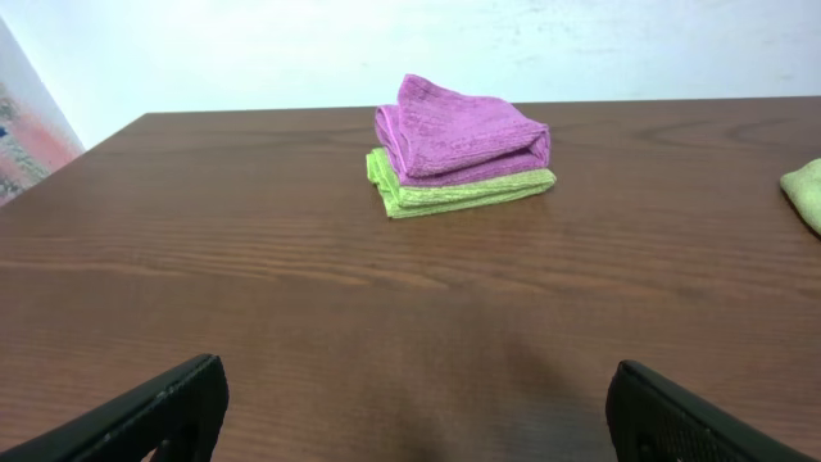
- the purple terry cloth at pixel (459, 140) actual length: 15.8 cm
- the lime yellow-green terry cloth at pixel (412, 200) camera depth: 37.0 cm
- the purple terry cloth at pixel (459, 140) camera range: 36.8 cm
